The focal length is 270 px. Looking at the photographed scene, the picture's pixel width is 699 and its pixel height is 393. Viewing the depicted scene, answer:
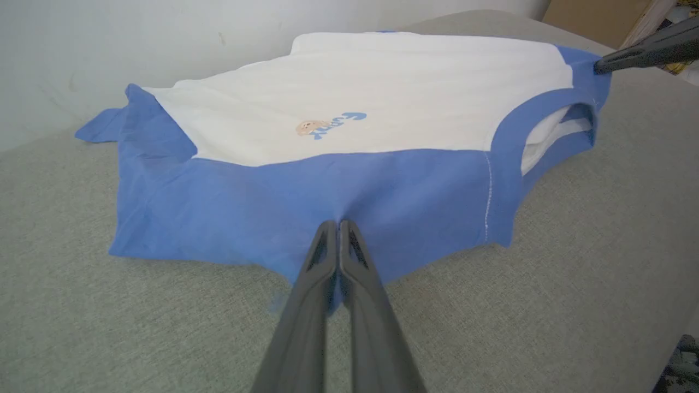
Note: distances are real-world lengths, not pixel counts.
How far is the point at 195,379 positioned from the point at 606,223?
29.6 cm

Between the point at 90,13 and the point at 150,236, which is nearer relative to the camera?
the point at 150,236

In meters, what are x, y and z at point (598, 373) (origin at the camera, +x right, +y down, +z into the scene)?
(0.141, 0.103, 0.141)

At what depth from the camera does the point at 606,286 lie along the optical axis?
172mm

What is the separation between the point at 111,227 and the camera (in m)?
0.190

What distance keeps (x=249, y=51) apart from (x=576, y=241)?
0.535 m

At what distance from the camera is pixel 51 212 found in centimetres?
20.4

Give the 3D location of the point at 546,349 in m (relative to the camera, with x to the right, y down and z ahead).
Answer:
(0.115, 0.093, 0.150)

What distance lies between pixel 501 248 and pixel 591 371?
0.081 m

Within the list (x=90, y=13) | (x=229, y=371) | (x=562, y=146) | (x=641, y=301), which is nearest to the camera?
(x=229, y=371)

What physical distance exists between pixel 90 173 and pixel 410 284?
284mm

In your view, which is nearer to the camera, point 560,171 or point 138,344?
point 138,344

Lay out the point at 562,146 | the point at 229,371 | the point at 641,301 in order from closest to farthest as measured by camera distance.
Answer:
the point at 229,371 < the point at 641,301 < the point at 562,146

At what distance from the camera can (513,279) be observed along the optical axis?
0.174 m

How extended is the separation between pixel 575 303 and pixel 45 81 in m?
0.644

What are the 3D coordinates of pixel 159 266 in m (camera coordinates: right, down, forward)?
(-0.119, 0.049, 0.170)

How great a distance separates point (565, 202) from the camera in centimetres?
21.2

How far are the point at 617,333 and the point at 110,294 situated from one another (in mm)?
309

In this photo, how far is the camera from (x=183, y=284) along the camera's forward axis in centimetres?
16.3

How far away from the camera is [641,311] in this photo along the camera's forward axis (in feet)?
0.528

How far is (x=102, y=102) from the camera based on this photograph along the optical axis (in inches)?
16.28

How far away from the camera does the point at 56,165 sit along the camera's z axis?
24.7 cm

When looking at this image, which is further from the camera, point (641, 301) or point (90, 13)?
point (90, 13)
